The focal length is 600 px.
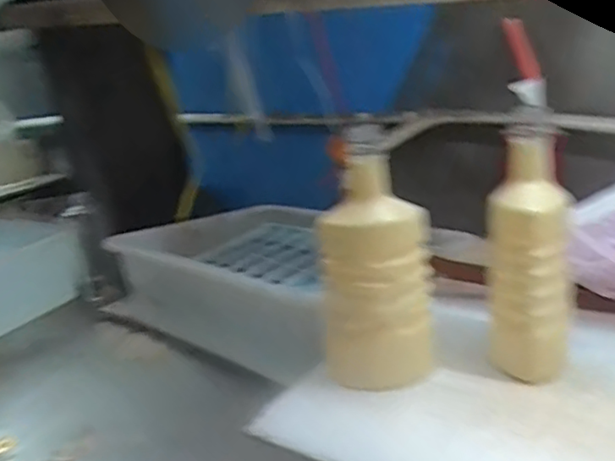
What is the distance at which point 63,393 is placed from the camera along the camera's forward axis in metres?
0.875

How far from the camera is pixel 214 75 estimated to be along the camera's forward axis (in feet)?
3.810

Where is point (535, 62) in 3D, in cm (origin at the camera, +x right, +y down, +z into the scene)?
(34.0, -25.2, 90.3)

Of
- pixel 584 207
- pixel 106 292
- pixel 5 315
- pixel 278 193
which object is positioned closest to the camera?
pixel 584 207

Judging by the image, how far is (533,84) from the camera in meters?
0.847

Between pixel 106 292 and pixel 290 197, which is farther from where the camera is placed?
pixel 290 197

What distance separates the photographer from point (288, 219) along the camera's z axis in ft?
3.835

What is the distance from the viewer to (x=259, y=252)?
1.011m

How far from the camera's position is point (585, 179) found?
0.869 metres

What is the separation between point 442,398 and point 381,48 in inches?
22.28

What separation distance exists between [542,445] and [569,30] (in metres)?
0.617

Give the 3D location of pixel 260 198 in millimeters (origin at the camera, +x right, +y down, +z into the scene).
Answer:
(-98, -67, 1270)

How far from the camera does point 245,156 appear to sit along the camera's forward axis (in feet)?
3.851

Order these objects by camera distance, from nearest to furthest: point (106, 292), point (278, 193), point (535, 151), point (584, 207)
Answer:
point (535, 151)
point (584, 207)
point (106, 292)
point (278, 193)

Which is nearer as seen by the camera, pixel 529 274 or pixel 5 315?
pixel 529 274

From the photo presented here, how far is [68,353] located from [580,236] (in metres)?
0.805

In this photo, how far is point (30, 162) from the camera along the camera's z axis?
1.417m

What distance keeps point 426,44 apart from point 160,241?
55.1 centimetres

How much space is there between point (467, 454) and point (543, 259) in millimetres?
187

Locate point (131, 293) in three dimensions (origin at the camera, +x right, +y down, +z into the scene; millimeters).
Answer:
(-296, 107, 1017)

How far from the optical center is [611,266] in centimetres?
75.1

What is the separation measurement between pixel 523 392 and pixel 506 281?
0.105 metres
